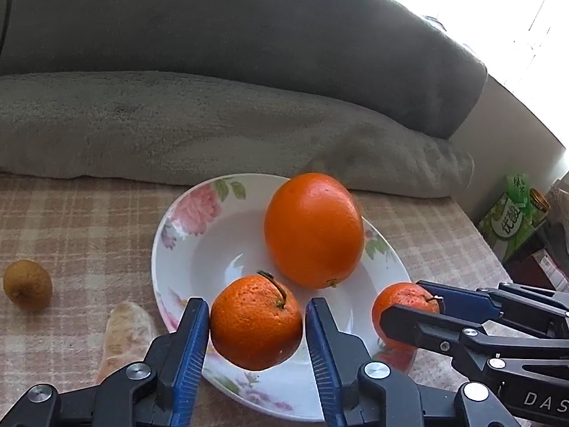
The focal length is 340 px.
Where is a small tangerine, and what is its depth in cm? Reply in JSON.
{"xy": [256, 322], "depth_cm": 10.9}
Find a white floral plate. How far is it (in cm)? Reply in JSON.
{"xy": [198, 251], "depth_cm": 20.4}
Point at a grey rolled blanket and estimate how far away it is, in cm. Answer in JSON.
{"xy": [154, 120], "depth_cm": 22.6}
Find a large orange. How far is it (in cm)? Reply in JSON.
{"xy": [312, 229], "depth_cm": 19.5}
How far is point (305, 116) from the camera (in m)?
0.29
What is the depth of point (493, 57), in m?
1.32
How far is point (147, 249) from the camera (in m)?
0.21
